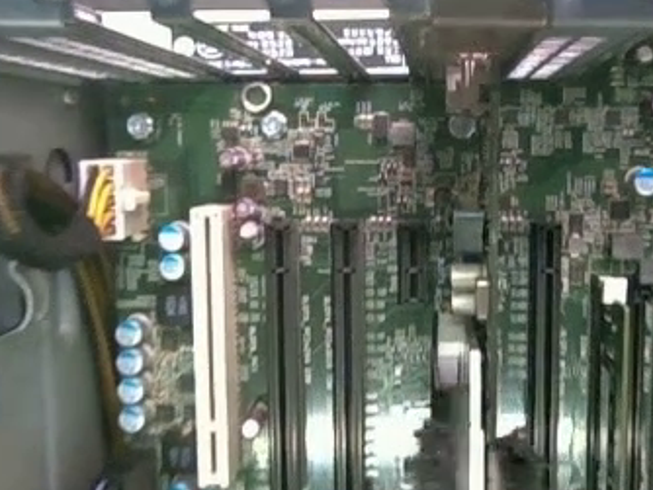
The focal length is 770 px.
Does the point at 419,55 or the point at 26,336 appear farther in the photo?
the point at 26,336

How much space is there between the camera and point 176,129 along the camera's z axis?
0.247 metres

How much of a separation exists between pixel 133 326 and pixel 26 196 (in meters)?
0.063

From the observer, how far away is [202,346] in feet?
0.795

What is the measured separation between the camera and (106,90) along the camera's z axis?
9.76 inches

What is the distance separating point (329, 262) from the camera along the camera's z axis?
24.4 cm

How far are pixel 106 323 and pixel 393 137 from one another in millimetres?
107

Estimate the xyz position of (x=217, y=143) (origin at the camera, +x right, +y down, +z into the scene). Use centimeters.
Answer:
(-3.3, -3.2, 24.5)

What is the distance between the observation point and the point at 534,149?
0.231m

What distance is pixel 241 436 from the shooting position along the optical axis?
0.252 meters

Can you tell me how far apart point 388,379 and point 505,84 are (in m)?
0.100

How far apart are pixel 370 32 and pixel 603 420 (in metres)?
0.153

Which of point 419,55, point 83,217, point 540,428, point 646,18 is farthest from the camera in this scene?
point 540,428

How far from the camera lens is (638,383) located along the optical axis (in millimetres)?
233

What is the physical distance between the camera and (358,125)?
0.238 metres

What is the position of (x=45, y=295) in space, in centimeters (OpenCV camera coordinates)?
(-7.7, 1.4, 22.9)

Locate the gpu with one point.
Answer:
(462, 385)

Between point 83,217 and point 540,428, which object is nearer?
point 83,217
